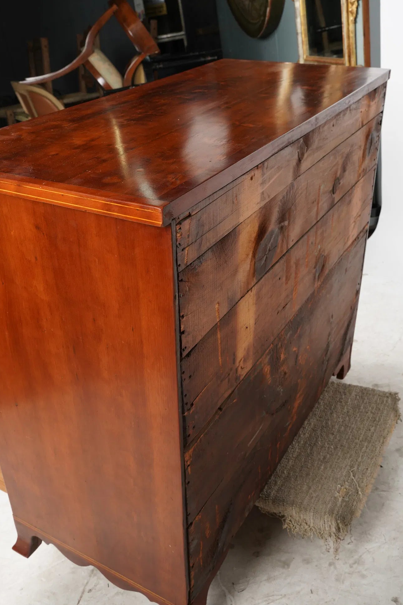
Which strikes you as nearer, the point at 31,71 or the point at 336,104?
the point at 336,104

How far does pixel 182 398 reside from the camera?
1.10 meters

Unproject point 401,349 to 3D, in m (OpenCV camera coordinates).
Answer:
(0.87, 0.20, 2.60)

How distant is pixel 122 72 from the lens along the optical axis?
5.25 meters

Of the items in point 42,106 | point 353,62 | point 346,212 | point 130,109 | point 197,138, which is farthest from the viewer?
point 42,106

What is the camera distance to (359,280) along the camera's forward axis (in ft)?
7.31

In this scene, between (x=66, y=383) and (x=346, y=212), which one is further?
(x=346, y=212)

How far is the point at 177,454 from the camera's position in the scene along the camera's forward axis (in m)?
1.16

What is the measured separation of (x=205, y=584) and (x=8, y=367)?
2.30 ft

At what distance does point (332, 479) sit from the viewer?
186 centimetres

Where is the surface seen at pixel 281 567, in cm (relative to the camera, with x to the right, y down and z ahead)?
(22, 75, 170)

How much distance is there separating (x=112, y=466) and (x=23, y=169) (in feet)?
2.15

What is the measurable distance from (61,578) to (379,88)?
1706mm

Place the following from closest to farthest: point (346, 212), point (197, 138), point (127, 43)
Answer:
1. point (197, 138)
2. point (346, 212)
3. point (127, 43)

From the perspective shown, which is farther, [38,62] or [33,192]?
[38,62]

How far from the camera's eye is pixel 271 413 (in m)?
1.63

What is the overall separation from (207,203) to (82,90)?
14.7ft

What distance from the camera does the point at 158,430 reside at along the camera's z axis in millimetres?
1158

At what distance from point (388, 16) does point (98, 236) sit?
2517mm

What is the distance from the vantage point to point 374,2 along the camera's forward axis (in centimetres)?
311

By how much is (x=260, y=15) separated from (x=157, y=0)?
5.74 ft

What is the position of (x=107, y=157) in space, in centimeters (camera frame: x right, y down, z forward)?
(-18, -28, 114)

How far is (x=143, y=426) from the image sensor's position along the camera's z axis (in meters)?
1.18
